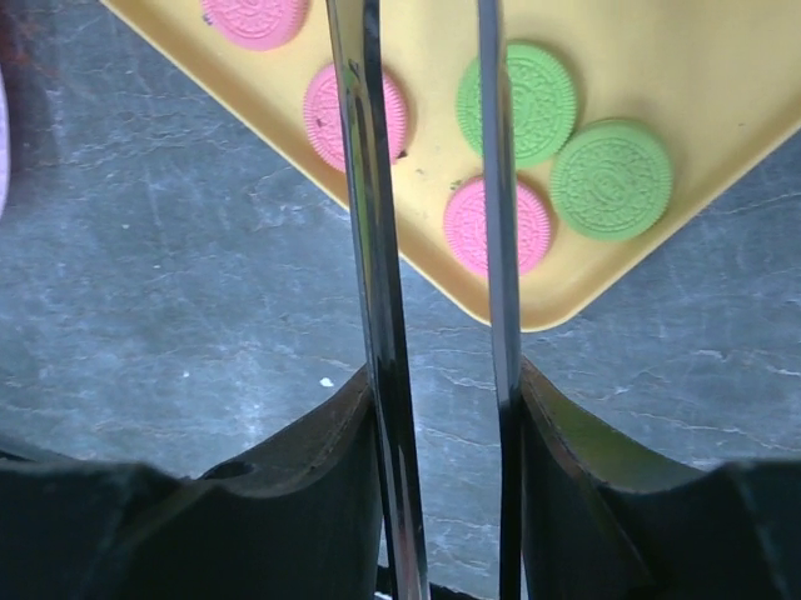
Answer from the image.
In the photo, the yellow tray near (721, 69) appears, relative to the pink macaron near (463, 215), more to the right.
The pink macaron near (463, 215) is the target; the vertical direction the yellow tray near (721, 69) needs to travel in the image is down.
